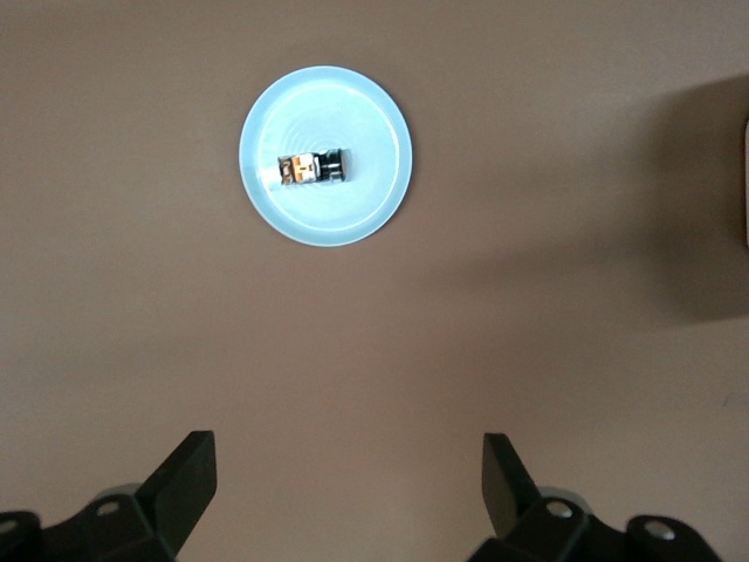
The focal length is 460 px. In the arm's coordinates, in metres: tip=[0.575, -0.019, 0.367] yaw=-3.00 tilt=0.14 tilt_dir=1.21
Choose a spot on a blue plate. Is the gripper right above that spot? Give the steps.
Blue plate: pixel (321, 108)
Spot straight below the gripper: (390, 273)
Error right in the picture ≈ -0.071 m
Error up in the picture ≈ 0.180 m
Picture right, in the arm's axes = (cos(yaw), sin(yaw)) = (cos(-3.00), sin(-3.00)) = (-0.990, -0.141)
Picture up, in the arm's axes = (-sin(yaw), cos(yaw)) = (0.141, -0.990)
Move = error right · picture right + error up · picture up = -0.071 · (-0.990, -0.141) + 0.180 · (0.141, -0.990) = (0.096, -0.168) m
Target = tip + move = (0.575, -0.019) + (0.096, -0.168) = (0.671, -0.187) m
Length of the move = √(0.096² + (-0.168)²) = 0.193 m
Lined up (within 0.02 m)? 0.193 ≥ 0.02, so no
